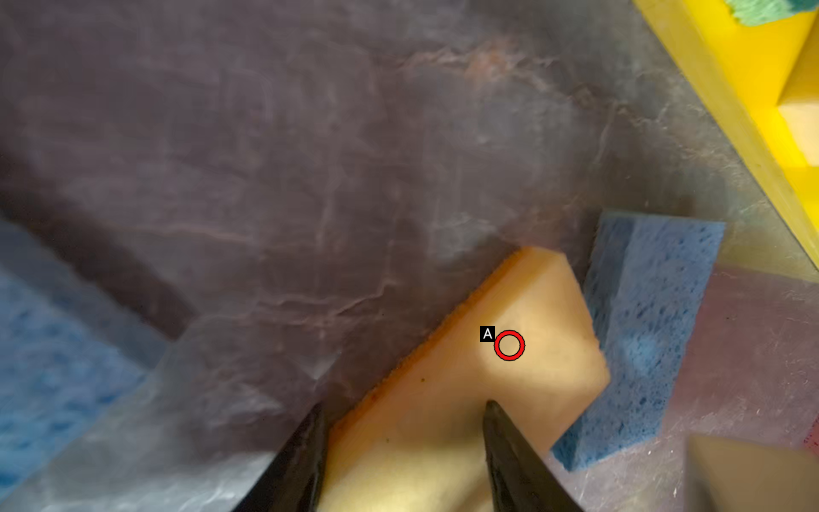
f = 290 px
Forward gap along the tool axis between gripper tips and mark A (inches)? 0.4
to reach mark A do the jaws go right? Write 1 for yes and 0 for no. 1
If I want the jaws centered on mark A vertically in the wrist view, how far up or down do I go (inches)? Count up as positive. 0.8
